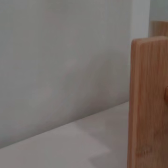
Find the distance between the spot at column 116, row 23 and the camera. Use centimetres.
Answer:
approx. 42.8 cm
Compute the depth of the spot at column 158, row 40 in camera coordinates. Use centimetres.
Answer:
approx. 22.0 cm
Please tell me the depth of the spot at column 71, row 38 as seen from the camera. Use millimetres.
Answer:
approx. 383 mm
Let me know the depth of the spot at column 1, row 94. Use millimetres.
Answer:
approx. 343 mm
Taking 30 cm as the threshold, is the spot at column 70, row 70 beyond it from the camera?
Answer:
yep
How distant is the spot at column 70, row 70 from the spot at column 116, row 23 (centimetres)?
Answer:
approx. 10.4 cm
